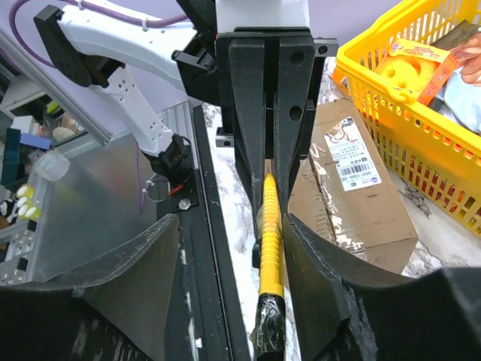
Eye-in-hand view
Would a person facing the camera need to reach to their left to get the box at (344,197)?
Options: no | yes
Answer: yes
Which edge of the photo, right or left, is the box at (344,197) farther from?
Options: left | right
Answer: left
